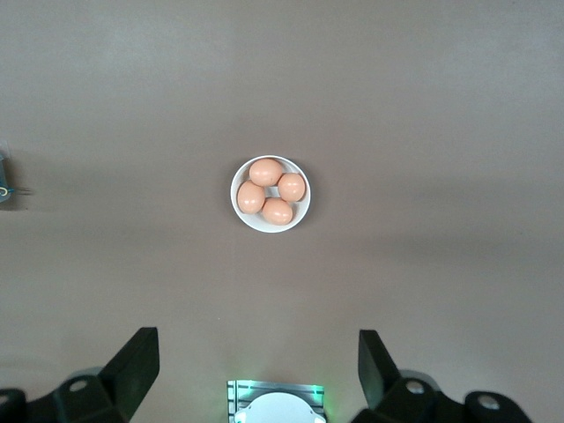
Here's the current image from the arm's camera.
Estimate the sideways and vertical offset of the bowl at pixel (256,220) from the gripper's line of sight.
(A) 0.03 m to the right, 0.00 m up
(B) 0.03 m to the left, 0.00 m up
B
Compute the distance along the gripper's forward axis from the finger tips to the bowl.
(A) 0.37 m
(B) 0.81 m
A
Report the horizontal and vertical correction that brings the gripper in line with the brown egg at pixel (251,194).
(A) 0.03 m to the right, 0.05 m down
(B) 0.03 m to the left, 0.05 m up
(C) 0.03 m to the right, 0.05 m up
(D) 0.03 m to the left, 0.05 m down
B
